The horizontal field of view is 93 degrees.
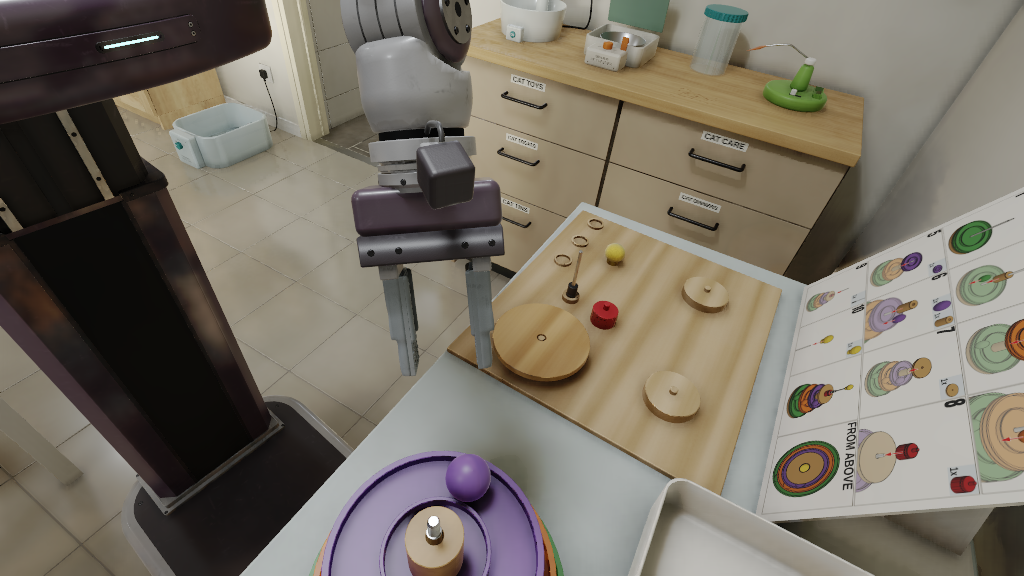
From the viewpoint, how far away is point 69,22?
352 millimetres

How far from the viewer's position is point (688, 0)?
1411mm

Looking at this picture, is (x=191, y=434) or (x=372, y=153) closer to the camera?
(x=372, y=153)

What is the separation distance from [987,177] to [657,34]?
37.00 inches

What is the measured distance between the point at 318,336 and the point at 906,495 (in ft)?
5.242

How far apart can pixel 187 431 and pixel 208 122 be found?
214.9cm

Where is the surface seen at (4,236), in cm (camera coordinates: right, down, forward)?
(-59.8, -6.1, 57.2)

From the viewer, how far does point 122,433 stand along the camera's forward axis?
81.7 centimetres

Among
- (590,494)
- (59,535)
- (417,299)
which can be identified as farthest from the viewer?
(417,299)

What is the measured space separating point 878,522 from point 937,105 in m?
1.289

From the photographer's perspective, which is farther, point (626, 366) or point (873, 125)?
point (873, 125)

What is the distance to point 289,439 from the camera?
3.642 ft

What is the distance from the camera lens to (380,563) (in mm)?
325

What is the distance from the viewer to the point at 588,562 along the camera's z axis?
440 mm

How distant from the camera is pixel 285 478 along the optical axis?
104.4cm

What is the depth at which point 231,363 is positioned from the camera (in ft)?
3.055

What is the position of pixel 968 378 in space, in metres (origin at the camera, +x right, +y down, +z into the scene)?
(0.395, 0.078, 0.420)

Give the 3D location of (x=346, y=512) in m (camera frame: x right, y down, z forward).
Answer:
(-0.118, 0.161, 0.347)

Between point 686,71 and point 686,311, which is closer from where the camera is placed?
point 686,311

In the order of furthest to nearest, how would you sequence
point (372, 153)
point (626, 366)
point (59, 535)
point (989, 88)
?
1. point (59, 535)
2. point (989, 88)
3. point (626, 366)
4. point (372, 153)

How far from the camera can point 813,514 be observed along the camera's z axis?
431mm

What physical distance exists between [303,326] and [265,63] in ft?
5.266

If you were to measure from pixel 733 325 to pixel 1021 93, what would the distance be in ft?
2.685
